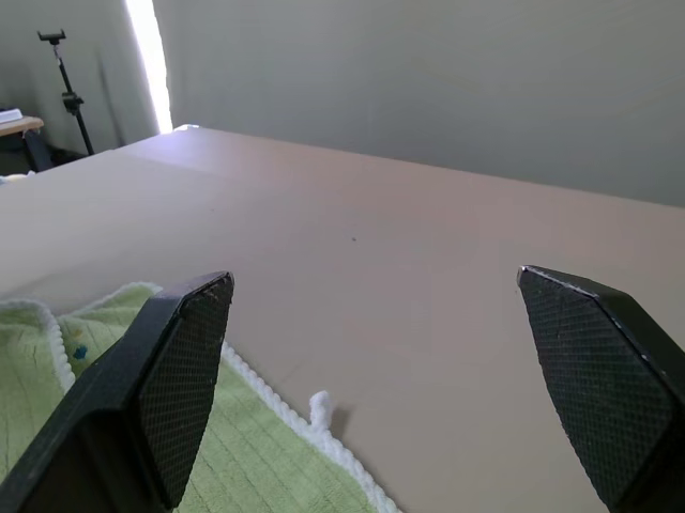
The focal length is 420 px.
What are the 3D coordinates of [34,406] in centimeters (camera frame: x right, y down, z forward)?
(-19.5, 9.7, 27.2)

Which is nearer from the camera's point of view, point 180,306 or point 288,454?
point 180,306

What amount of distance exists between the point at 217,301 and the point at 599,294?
74mm

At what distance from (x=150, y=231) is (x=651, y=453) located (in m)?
0.533

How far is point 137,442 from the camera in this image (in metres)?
0.059

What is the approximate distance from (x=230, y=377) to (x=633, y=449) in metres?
0.255

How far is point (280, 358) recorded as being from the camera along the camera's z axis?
30.7 cm

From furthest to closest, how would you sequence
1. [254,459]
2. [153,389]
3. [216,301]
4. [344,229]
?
[344,229], [254,459], [216,301], [153,389]

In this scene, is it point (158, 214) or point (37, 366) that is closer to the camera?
point (37, 366)

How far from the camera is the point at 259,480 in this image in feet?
0.726

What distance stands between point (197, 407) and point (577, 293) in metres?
0.074

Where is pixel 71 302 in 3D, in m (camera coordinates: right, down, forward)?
(-0.248, 0.043, 0.395)

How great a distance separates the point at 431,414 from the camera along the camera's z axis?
0.257 meters

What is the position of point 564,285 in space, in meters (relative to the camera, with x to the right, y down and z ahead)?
(0.045, 0.006, 0.083)

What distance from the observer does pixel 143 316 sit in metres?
0.071

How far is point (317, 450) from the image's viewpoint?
232mm

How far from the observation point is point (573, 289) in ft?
0.262

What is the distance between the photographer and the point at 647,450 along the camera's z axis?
0.199ft

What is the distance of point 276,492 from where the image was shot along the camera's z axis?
215 mm

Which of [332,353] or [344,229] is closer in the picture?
[332,353]

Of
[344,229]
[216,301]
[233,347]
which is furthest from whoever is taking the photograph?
[344,229]
